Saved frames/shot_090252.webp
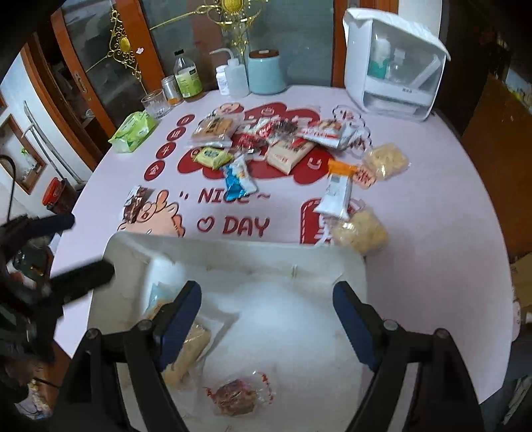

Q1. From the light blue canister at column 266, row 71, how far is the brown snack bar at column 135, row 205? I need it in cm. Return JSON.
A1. {"estimate_cm": 48.1}

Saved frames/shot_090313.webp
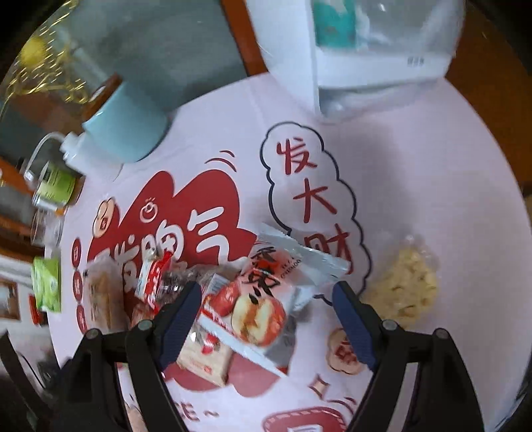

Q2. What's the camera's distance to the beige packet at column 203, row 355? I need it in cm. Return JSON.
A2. {"estimate_cm": 17.3}

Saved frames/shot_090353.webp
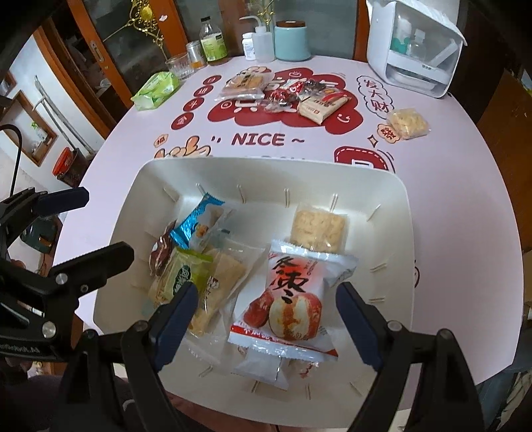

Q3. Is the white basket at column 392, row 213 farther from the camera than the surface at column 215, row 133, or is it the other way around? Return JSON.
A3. {"estimate": "surface at column 215, row 133"}

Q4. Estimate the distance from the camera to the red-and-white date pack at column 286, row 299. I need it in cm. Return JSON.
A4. {"estimate_cm": 15.0}

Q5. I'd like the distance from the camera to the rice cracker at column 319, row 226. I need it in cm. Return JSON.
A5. {"estimate_cm": 22.4}

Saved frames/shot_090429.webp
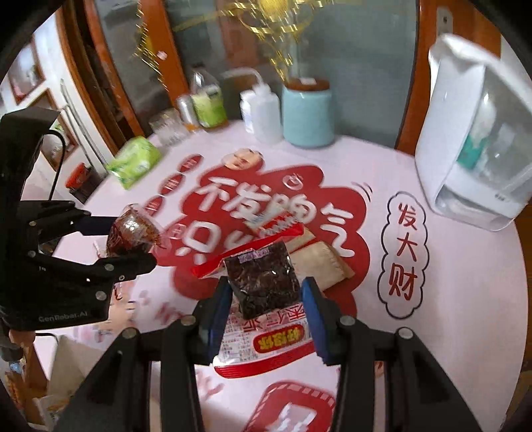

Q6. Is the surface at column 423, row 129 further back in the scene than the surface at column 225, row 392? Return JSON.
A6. {"estimate": true}

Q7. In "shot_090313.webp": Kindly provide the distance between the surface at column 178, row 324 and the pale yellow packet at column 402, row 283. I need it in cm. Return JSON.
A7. {"estimate_cm": 16.6}

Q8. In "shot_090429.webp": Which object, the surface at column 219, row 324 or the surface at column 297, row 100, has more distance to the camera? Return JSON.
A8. {"estimate": "surface at column 297, row 100"}

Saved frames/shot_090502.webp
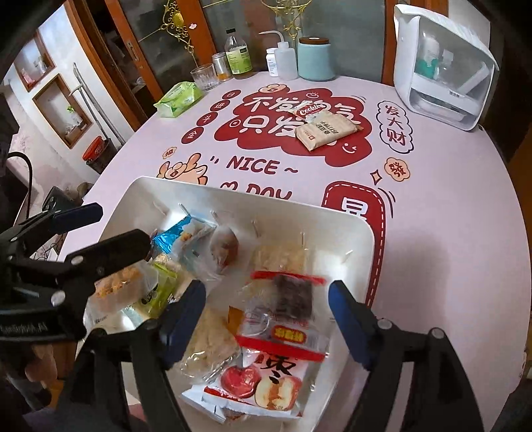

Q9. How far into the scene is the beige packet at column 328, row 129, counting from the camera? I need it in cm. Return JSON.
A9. {"estimate_cm": 33.0}

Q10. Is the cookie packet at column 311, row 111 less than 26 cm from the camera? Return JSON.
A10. {"estimate": false}

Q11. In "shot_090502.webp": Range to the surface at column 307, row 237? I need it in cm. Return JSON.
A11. {"estimate_cm": 21.7}

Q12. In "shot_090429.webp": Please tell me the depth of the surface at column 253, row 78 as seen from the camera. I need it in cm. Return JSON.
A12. {"estimate_cm": 41.9}

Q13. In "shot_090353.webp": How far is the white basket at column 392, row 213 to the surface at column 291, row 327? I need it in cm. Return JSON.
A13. {"estimate_cm": 15.8}

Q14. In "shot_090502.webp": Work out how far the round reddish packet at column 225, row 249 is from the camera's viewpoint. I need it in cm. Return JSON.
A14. {"estimate_cm": 23.7}

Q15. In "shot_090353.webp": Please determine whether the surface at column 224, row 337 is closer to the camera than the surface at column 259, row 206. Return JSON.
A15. {"estimate": true}

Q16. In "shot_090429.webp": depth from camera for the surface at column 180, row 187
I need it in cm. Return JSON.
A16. {"estimate_cm": 37.7}

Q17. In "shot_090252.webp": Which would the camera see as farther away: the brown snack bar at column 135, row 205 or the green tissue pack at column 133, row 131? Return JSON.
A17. {"estimate": "green tissue pack"}

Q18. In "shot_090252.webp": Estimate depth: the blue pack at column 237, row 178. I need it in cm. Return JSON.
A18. {"estimate_cm": 33.1}

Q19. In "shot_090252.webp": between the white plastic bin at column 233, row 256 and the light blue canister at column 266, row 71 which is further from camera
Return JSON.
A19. {"estimate": "light blue canister"}

